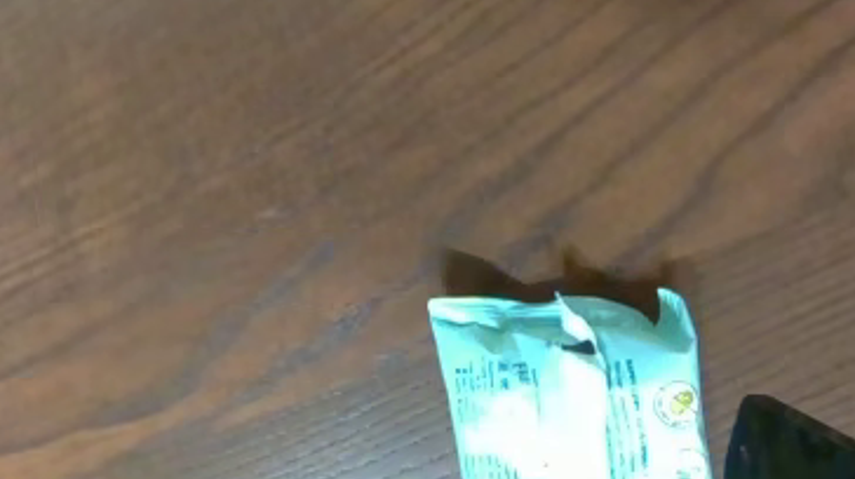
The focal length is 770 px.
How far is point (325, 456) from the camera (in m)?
0.264
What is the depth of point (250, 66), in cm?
27.6
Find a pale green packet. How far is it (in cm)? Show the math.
Position in the image: (571, 379)
Endpoints: (464, 476), (704, 443)
Span in the image = sqrt((704 - 464)**2 + (476 - 443)**2) = 242 px
Actual span ~ 6.8 cm
Depth = focal length * actual span / span in the image = 770 * 6.8 / 242 = 21.6 cm
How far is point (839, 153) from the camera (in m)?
0.224
